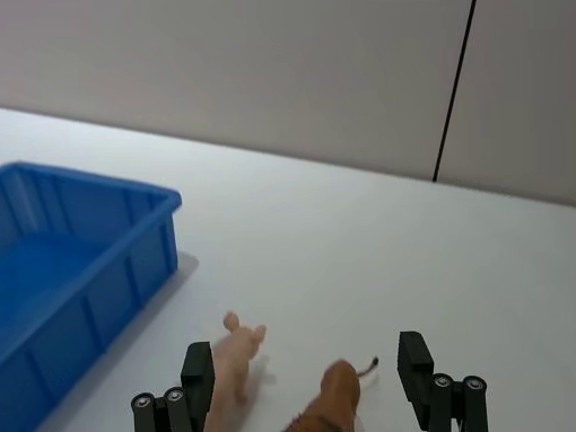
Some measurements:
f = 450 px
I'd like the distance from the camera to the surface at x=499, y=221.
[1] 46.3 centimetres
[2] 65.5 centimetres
1
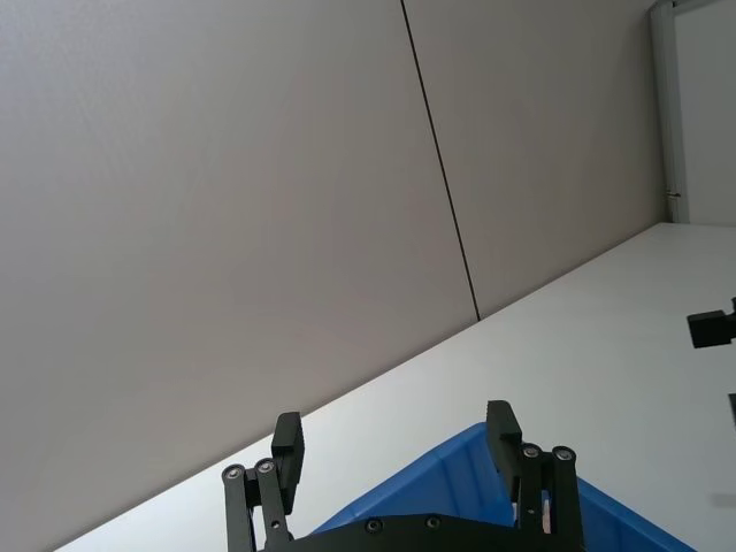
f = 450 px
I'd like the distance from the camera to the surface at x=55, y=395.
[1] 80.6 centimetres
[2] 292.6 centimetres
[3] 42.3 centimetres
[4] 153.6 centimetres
3
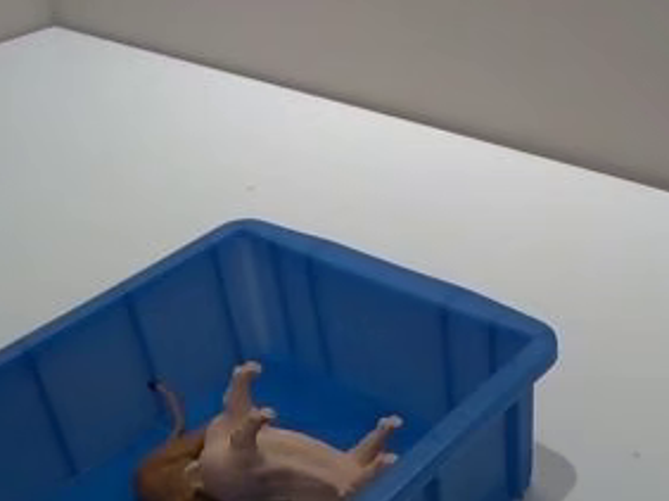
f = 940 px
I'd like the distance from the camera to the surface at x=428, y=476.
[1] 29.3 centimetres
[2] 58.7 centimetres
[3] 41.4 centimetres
1
